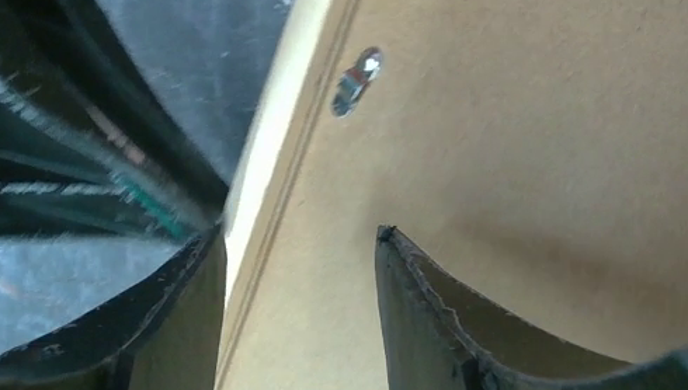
Q: What's the z-distance of the surface at x=104, y=316 from the camera? No need to be exact.
A: About 88mm.
Q: For the log: distance between the surface at x=685, y=86 and the surface at x=197, y=376? No need to be exact.
A: I'd say 112mm.
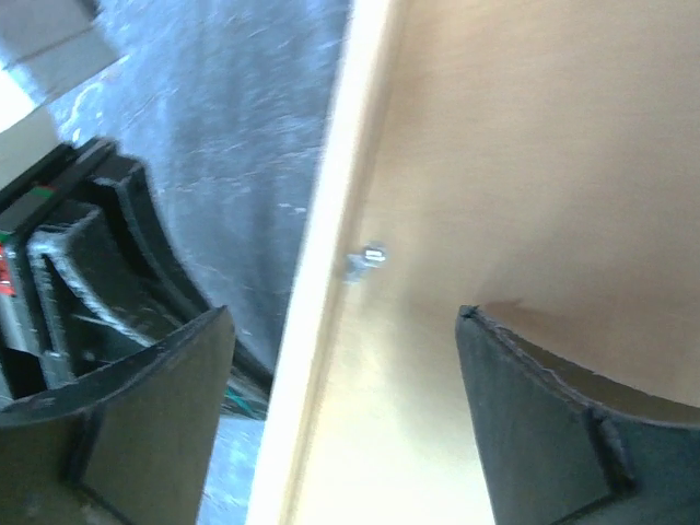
Q: What's the z-distance of the surface at x=49, y=70 from the camera? No need to be exact.
A: About 107mm.
Q: For the log: distance between the surface at x=317, y=109 and the surface at x=156, y=468? No need to be exact.
A: I'd say 168mm.
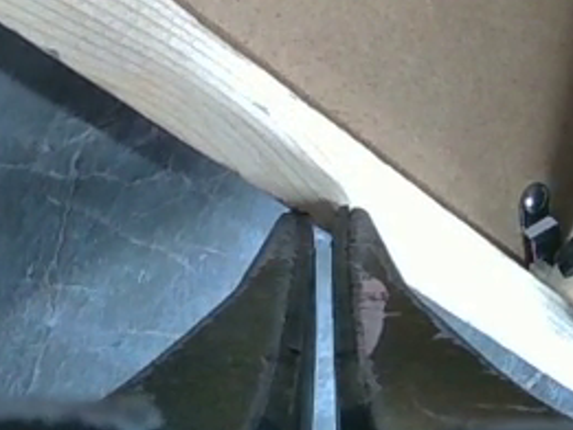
Q: What's the z-distance of the surface at x=53, y=119 from the camera? No need to be exact.
A: About 140mm.
Q: For the log: distance between the surface at x=53, y=119 and the surface at x=36, y=235? No need to be exact.
A: I'd say 18mm.
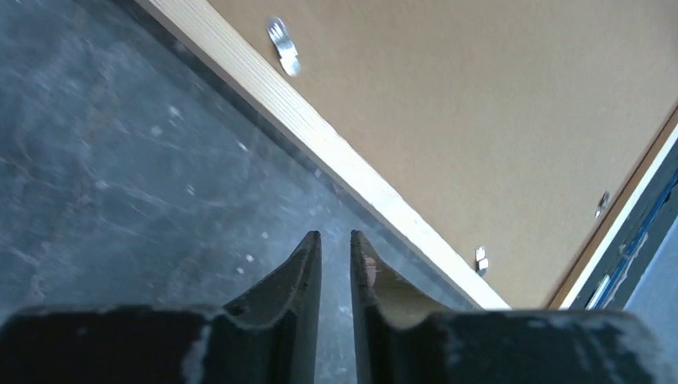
Q: What's the z-distance of the surface at x=663, y=229 from the camera? No need to be exact.
A: About 405mm.
Q: For the log: distance between the surface at x=102, y=176 and the surface at x=186, y=223? No need to be exact.
A: I'd say 38mm.
